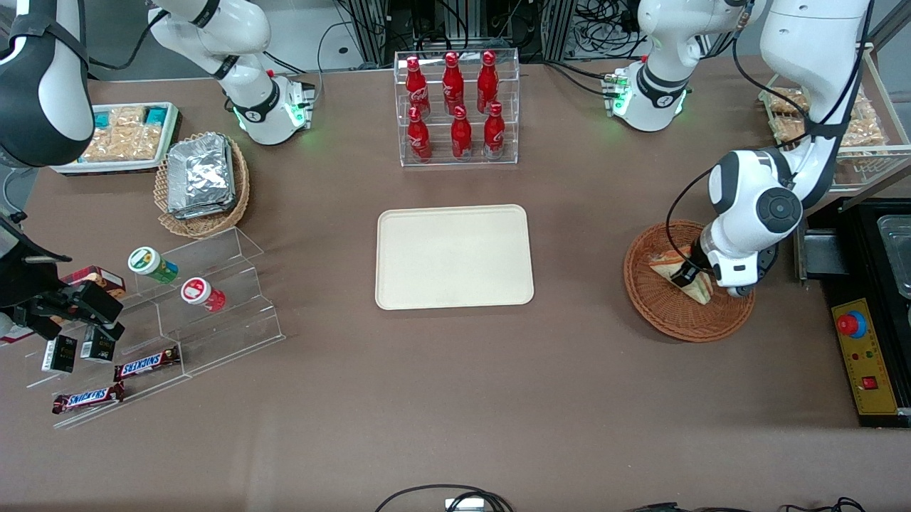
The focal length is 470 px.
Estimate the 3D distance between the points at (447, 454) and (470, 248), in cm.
46.8
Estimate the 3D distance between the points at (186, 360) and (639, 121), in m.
1.269
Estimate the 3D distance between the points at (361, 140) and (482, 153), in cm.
34.0
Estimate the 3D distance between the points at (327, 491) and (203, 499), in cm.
25.7
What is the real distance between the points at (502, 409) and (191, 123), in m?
1.164
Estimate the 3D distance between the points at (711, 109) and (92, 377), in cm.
168.3
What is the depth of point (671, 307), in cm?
105.4
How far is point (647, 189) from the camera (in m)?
1.194
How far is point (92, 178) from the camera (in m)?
1.288
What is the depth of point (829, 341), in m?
1.030
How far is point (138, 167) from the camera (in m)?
1.255
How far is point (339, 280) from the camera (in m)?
1.139
